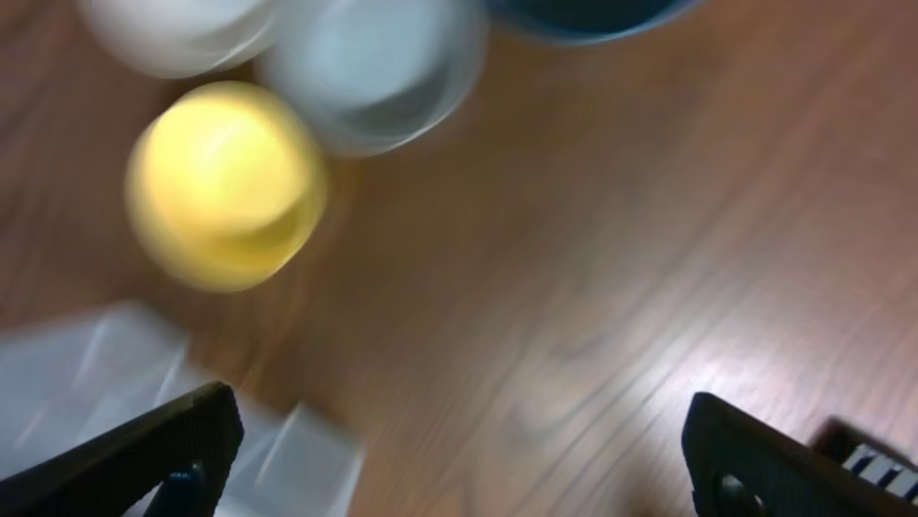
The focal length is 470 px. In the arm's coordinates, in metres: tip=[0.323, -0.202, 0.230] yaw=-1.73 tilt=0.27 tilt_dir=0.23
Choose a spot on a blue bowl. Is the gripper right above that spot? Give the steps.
Blue bowl: at (578, 22)
Where the gripper would land: (491, 244)
Error right in the image ≈ 0.051 m
Error up in the image ≈ 0.141 m
Image right, in the arm's axes = (cos(yaw), sin(yaw)) = (cos(-1.73), sin(-1.73)) = (-0.159, -0.987)
Image up, in the arm's axes = (-sin(yaw), cos(yaw)) = (0.987, -0.159)
Move = error right * image right + error up * image up = 0.051 * (-0.159, -0.987) + 0.141 * (0.987, -0.159) = (0.131, -0.073) m
New position = tip + move = (0.323, -0.202) + (0.131, -0.073) = (0.454, -0.275) m
Length of the move = sqrt(0.131^2 + (-0.073)^2) = 0.150 m
Lined up (within 0.02 m)? 0.150 >= 0.02, so no
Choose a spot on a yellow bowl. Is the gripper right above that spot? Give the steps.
Yellow bowl: at (224, 187)
Where the gripper would land: (491, 244)
Error right in the image ≈ -0.197 m
Error up in the image ≈ 0.038 m
Image right, in the arm's axes = (cos(yaw), sin(yaw)) = (cos(-1.73), sin(-1.73)) = (-0.159, -0.987)
Image up, in the arm's axes = (-sin(yaw), cos(yaw)) = (0.987, -0.159)
Move = error right * image right + error up * image up = -0.197 * (-0.159, -0.987) + 0.038 * (0.987, -0.159) = (0.069, 0.188) m
New position = tip + move = (0.323, -0.202) + (0.069, 0.188) = (0.392, -0.014) m
Length of the move = sqrt(0.069^2 + 0.188^2) = 0.200 m
Lined up (within 0.02 m)? 0.200 >= 0.02, so no
